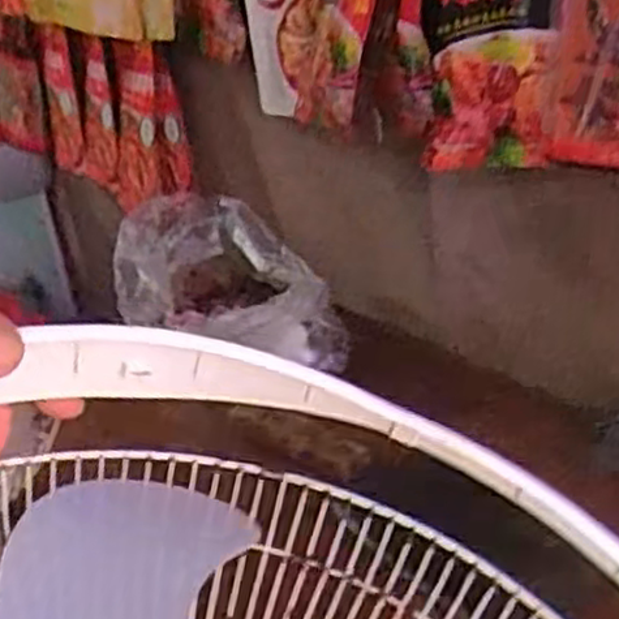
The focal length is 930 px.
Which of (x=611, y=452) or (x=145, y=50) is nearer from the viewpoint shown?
(x=611, y=452)

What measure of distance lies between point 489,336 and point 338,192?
21.9cm

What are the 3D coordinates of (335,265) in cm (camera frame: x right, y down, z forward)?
(2.9, -4.9, 102.8)

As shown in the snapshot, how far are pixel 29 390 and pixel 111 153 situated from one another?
3.113 feet

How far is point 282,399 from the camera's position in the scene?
1.259ft

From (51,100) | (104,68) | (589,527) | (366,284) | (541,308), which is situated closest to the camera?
(589,527)

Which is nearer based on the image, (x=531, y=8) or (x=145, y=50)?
(x=531, y=8)

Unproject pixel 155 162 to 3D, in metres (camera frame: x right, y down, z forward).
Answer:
(-0.192, -0.184, 1.157)

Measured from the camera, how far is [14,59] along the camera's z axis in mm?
1402

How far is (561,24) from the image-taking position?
1.994 feet

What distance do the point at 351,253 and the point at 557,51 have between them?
422 mm

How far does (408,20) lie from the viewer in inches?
27.86

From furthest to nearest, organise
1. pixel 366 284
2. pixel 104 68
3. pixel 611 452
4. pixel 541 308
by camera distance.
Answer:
1. pixel 104 68
2. pixel 366 284
3. pixel 541 308
4. pixel 611 452

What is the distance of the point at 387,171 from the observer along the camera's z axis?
85.3 cm

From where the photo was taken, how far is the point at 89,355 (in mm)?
362

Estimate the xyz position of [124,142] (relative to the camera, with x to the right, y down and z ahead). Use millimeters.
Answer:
(-234, -211, 1170)

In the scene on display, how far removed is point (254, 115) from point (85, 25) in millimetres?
291

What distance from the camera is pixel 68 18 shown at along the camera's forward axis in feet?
3.754

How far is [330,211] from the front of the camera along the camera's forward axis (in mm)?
989

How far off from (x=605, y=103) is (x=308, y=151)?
1.391 ft

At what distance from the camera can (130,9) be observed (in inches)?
42.11

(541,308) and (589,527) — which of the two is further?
(541,308)

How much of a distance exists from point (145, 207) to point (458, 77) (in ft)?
1.529
